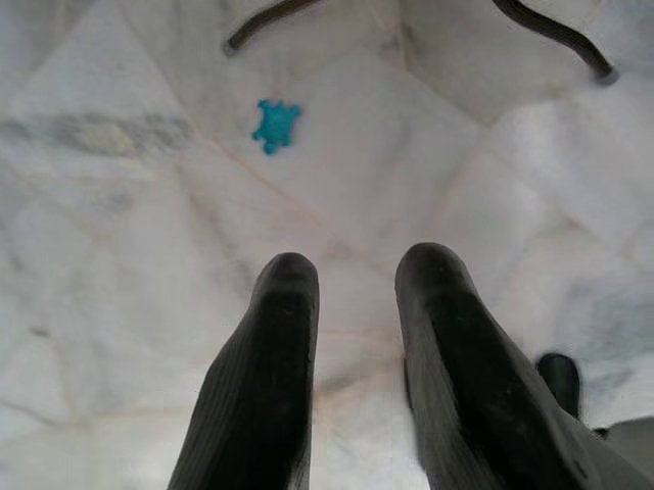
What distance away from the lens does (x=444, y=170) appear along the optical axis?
63.3cm

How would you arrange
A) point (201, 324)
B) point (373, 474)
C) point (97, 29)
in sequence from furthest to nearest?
1. point (97, 29)
2. point (201, 324)
3. point (373, 474)

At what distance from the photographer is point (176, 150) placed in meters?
0.678

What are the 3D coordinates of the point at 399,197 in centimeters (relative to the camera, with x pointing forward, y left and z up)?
(63.5, -10.7, 7.3)

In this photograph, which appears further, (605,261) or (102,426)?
(102,426)

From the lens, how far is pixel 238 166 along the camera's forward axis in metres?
0.664

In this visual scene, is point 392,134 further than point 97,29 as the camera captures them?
No

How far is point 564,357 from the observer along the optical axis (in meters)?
0.583

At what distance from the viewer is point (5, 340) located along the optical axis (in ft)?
2.238

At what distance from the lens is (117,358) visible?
25.71 inches

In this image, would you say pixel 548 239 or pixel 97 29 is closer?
pixel 548 239

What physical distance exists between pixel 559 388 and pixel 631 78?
476 millimetres

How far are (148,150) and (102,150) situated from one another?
85 millimetres

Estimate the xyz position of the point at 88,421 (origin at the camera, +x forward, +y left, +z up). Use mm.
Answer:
(650, 381, -278)

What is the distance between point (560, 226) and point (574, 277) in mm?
77

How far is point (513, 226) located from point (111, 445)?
0.703 m

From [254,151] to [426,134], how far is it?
27.3cm

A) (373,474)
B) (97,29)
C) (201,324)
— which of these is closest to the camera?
(373,474)

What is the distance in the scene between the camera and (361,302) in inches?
24.47

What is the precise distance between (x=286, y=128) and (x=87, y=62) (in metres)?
0.406

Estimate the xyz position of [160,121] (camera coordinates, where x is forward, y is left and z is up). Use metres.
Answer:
(0.688, 0.281, 0.207)

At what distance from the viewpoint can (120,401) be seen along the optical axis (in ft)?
2.119

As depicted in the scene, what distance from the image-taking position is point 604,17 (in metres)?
0.638
